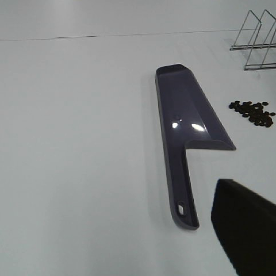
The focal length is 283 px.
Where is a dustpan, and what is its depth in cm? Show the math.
Position in the image: (187, 114)
Endpoints: (163, 149), (231, 141)
Size in pixels = √((231 - 163)² + (149 - 141)²) = 68 px
Real size ≈ 11.4 cm
Depth = focal length · real size / size in pixels = 283 · 11.4 / 68 = 47.4 cm
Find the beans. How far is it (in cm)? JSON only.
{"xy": [253, 112], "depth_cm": 50.9}
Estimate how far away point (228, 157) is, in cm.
45.0
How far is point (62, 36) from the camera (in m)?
0.66
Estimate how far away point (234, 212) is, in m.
0.10
